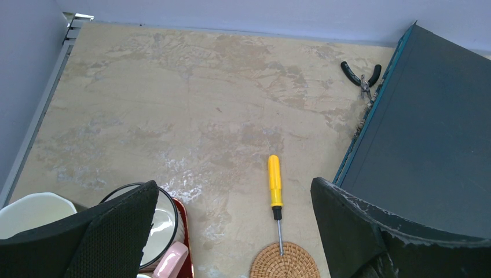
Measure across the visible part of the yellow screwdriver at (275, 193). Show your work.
Real span ≈ 14.5 cm
Opposite edges: (273, 155), (280, 254)
Span in pixels = √((280 − 273)² + (254 − 155)²) = 99 px
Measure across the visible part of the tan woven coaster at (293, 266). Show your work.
Real span ≈ 8.2 cm
Opposite edges: (255, 260), (313, 260)
Span in pixels = 313 − 255 = 58 px
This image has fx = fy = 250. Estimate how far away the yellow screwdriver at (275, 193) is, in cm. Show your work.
Depth = focal length × real span ÷ span in pixels = 250 × 14.5 ÷ 99 = 36.6 cm
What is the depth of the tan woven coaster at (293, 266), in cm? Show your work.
Depth = focal length × real span ÷ span in pixels = 250 × 8.2 ÷ 58 = 35.3 cm
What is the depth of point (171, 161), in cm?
39.1
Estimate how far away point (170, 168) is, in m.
0.39
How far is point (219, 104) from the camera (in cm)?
44.4
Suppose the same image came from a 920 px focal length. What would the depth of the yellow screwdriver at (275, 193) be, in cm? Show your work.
Depth = focal length × real span ÷ span in pixels = 920 × 14.5 ÷ 99 = 134.7 cm
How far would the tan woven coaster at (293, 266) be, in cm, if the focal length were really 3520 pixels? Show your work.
Depth = focal length × real span ÷ span in pixels = 3520 × 8.2 ÷ 58 = 497.7 cm
